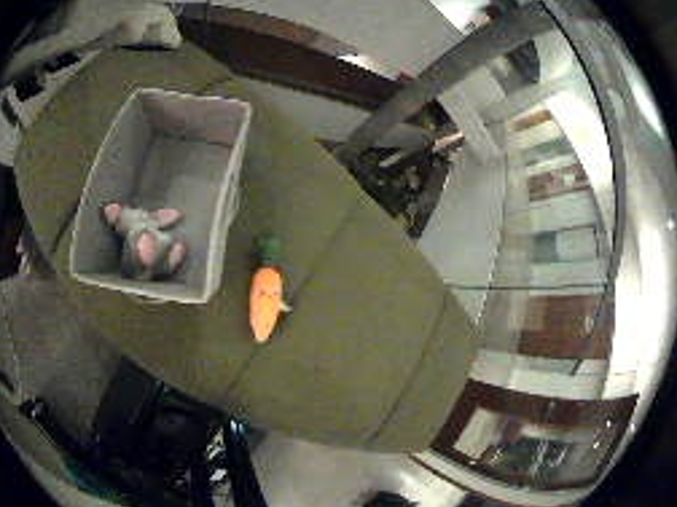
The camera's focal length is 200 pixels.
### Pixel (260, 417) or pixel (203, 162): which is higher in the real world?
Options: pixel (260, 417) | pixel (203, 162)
pixel (203, 162)

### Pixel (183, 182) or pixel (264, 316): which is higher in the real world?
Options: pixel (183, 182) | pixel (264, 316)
pixel (264, 316)

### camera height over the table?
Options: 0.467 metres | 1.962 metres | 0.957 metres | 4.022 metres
0.467 metres

